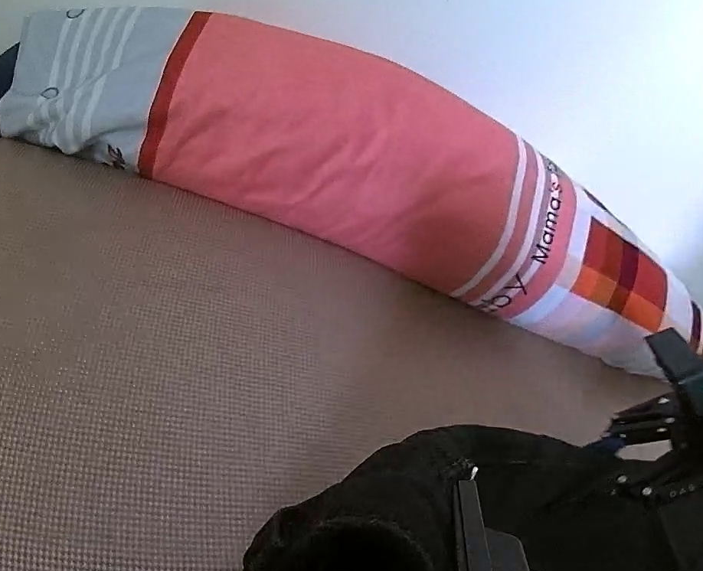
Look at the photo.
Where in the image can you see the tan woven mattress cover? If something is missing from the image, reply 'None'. (70, 342)
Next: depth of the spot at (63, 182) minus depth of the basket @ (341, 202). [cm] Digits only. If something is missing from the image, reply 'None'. None
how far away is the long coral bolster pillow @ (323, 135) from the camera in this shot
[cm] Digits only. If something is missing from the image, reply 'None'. 33.8
